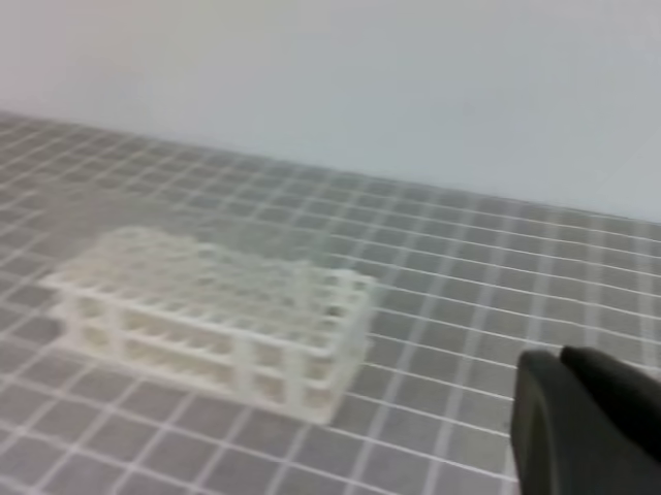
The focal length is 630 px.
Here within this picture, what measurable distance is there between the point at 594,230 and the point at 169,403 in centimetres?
50.9

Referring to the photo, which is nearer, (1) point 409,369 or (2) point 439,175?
(1) point 409,369

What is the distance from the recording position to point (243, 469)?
1.398 feet

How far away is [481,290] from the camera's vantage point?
61.2 centimetres

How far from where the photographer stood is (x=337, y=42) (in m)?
0.78

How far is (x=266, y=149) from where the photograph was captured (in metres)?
0.89

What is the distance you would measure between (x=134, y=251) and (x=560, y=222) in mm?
479

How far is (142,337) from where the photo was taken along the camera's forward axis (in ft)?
1.61

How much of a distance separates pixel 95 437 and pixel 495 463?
280mm

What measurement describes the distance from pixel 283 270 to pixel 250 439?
14.1 centimetres

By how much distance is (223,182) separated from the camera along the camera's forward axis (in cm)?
82.2

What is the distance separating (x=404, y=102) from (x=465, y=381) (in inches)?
16.03

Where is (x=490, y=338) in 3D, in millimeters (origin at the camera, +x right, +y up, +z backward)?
(149, -64, -548)

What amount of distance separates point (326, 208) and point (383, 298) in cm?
19.7

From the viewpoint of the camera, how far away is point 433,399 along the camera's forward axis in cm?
48.4

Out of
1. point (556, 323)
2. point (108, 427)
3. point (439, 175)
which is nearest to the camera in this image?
point (108, 427)

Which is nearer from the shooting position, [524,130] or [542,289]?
[542,289]

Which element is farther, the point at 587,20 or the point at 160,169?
the point at 160,169

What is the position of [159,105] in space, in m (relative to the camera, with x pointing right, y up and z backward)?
(-0.234, 0.235, -0.926)

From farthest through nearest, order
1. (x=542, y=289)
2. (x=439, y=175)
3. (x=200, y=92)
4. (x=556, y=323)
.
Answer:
1. (x=200, y=92)
2. (x=439, y=175)
3. (x=542, y=289)
4. (x=556, y=323)

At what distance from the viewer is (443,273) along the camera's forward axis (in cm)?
63.8

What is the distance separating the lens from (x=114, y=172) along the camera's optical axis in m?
0.84

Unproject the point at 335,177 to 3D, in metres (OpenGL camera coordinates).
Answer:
(0.021, 0.117, -0.835)
